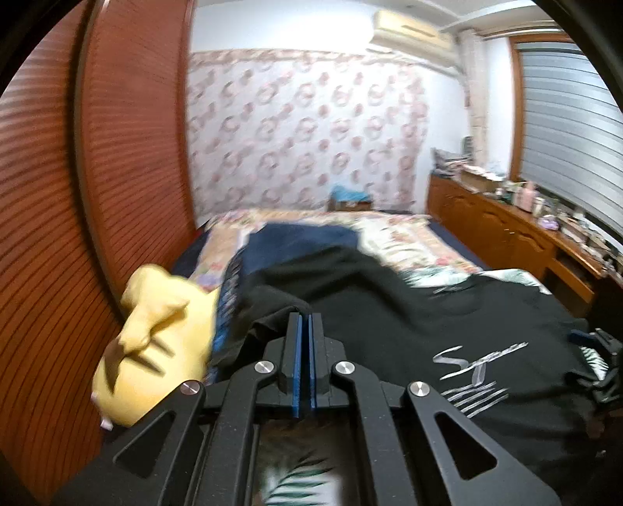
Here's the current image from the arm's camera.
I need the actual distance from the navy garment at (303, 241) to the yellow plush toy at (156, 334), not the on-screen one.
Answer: The distance separating the navy garment at (303, 241) and the yellow plush toy at (156, 334) is roughly 328 mm.
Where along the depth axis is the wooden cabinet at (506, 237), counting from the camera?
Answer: Seen from the camera, the wooden cabinet at (506, 237) lies at a depth of 1218 mm.
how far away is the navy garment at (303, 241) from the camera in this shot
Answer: From the viewpoint of this photo, the navy garment at (303, 241) is 305 mm away.
